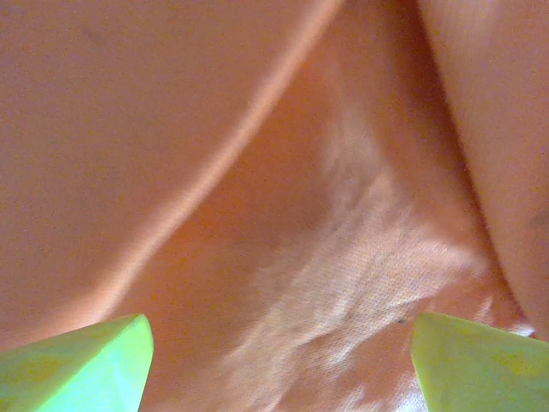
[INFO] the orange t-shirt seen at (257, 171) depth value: 11.7 cm
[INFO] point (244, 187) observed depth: 11.7 cm
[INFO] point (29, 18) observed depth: 9.6 cm
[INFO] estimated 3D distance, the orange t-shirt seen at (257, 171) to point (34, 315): 9.6 cm
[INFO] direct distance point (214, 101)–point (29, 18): 5.6 cm
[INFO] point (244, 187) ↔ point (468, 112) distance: 8.1 cm
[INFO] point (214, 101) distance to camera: 11.0 cm
